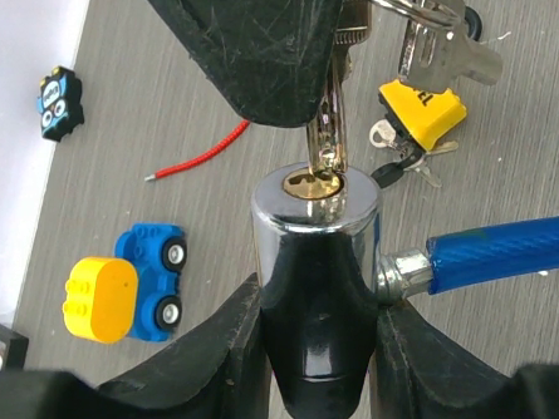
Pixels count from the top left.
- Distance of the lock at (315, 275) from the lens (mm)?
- 97 millimetres.
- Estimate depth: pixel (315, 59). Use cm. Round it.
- 8 centimetres.
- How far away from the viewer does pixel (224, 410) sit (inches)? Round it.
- 3 inches.
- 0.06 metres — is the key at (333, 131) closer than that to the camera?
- No.
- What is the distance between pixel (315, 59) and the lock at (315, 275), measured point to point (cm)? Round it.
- 4 centimetres.
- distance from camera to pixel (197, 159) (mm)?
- 466 millimetres.
